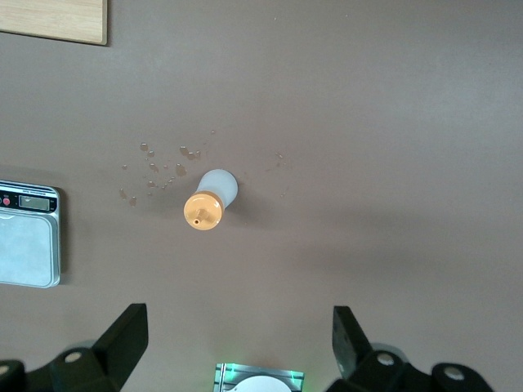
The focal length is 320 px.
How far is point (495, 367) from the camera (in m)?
0.691
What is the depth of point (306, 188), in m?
0.594
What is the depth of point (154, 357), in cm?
68.5
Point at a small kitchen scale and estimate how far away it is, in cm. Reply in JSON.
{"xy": [29, 207], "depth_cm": 58.0}
